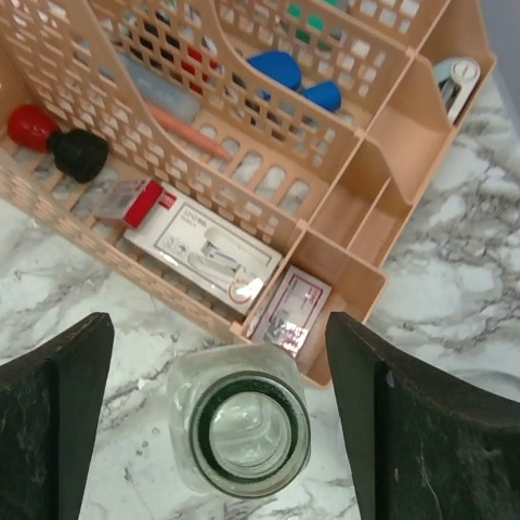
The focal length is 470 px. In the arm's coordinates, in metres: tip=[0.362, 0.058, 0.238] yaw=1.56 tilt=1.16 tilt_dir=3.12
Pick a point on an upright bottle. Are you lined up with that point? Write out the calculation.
Upright bottle: at (239, 423)
Spot straight below the gripper: (225, 369)
Gap right in the picture ≈ 0.005 m
Gap up in the picture ≈ -0.029 m
Picture right, in the arm's axes = (cos(yaw), sin(yaw)) = (cos(1.56), sin(1.56)) = (0.011, 1.000)
Picture up, in the arm's axes = (-sin(yaw), cos(yaw)) = (-1.000, 0.011)
Move = gap right · picture right + gap up · picture up = 0.005 · (0.011, 1.000) + (-0.029) · (-1.000, 0.011) = (0.029, 0.005) m
New position = tip + move = (0.362, 0.058) + (0.029, 0.005) = (0.391, 0.063) m
Distance to move = √(0.029² + 0.005²) = 0.029 m
Lined up (within 0.02 m)? 0.029 ≥ 0.02, so no
